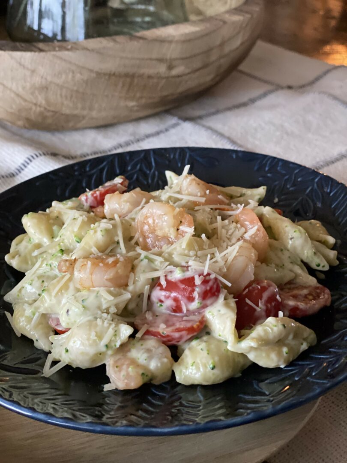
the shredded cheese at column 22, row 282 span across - 0.3 cm
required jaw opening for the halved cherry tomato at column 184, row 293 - 2.1 cm
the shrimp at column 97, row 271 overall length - 3.4 cm
